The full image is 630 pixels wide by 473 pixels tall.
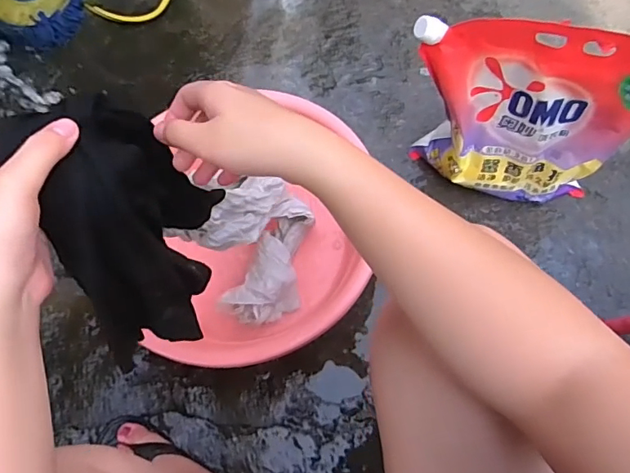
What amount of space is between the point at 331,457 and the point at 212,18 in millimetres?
857

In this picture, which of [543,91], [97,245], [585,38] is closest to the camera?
[97,245]

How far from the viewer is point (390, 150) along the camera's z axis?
923mm

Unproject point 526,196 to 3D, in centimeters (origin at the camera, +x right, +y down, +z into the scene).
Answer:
(37.7, -7.1, 83.6)

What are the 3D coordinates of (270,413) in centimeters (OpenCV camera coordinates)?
(-6.8, 28.2, 78.8)

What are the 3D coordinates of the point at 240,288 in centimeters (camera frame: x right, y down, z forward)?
(-11.6, 8.3, 79.0)

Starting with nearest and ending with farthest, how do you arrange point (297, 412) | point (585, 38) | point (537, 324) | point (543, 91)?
point (537, 324) < point (585, 38) < point (543, 91) < point (297, 412)

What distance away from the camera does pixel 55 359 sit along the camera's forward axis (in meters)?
0.808

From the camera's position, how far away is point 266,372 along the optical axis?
0.806 m

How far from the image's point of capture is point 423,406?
375mm

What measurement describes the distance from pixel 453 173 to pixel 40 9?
2.784ft

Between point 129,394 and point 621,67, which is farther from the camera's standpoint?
point 129,394

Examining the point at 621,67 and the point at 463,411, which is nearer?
the point at 463,411

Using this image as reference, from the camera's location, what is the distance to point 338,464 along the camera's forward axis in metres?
0.754

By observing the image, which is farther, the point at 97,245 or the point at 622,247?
the point at 622,247

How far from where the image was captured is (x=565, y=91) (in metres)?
0.623

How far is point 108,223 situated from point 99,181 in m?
0.029

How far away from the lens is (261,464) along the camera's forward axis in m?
0.759

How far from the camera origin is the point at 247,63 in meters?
0.978

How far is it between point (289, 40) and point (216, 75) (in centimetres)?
16.4

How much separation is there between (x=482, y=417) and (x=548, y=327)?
0.098 metres

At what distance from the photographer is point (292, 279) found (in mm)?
828

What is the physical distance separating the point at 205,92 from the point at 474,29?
0.408 m
